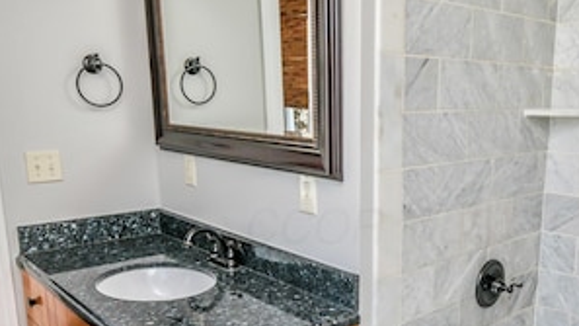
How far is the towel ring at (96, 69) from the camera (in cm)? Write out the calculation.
Opposite edges: (98, 53), (98, 109)
True size ~ 20.7 cm
Apparent size = 109 - 53 = 56 px
Focal length ~ 580 px
Depth = focal length * true size / apparent size = 580 * 20.7 / 56 = 214.4 cm
